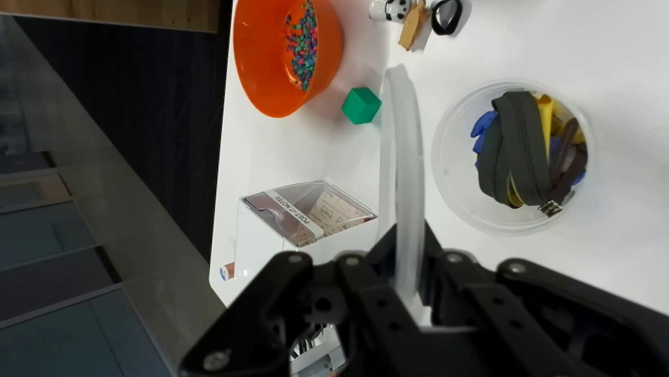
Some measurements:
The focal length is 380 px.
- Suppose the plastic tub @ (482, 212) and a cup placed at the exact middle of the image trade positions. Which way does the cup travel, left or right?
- right
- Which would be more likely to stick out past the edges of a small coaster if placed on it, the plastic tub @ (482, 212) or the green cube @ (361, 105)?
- the plastic tub
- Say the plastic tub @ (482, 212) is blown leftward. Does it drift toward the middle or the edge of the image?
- the middle
